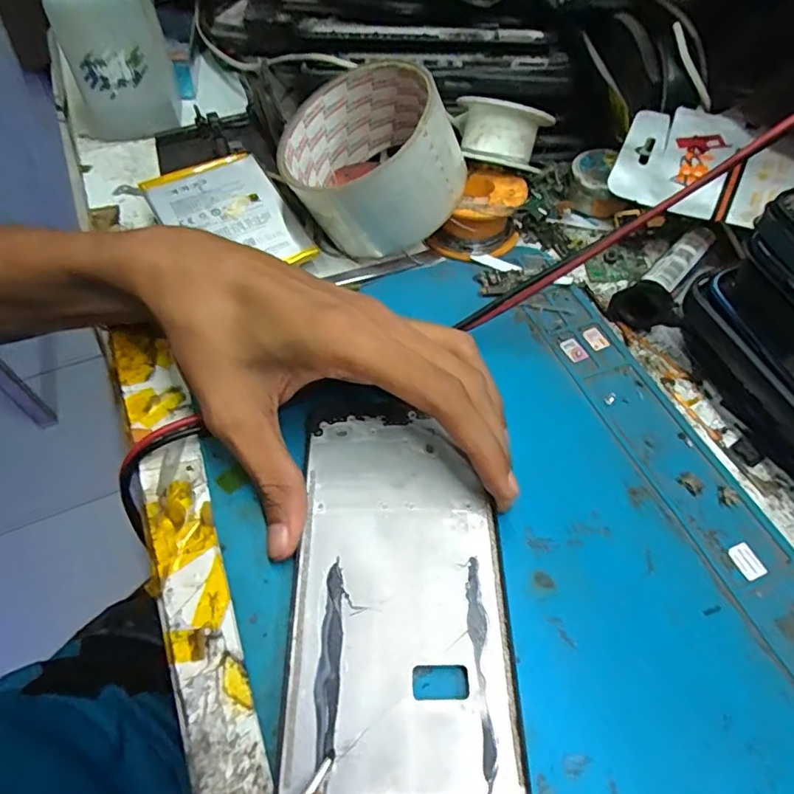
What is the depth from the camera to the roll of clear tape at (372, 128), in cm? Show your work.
Edge pixels: (322, 85), (434, 232)
Actual size parallel to the image plane: about 9.3 cm
Size in pixels = sqrt((434 - 322)^2 + (232 - 85)^2) = 185 px
Focal length: about 540 px
Depth = focal length * actual size / size in pixels = 540 * 9.3 / 185 = 27.1 cm
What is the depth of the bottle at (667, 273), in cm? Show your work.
Edge pixels: (611, 321), (714, 233)
Actual size parallel to the image plane: about 6.8 cm
Size in pixels = sqrt((714 - 611)^2 + (321 - 233)^2) = 135 px
Depth = focal length * actual size / size in pixels = 540 * 6.8 / 135 = 27.2 cm
